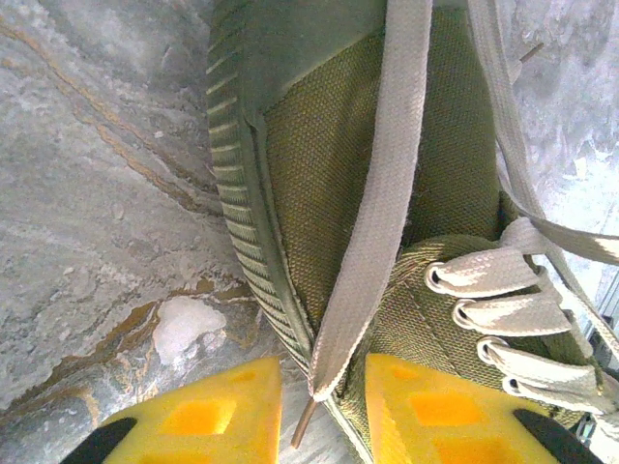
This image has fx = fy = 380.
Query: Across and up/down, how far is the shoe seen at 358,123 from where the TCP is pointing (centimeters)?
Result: 0.9 cm to the right / 5.6 cm up
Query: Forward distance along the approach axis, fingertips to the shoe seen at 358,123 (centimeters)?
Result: 2.4 cm
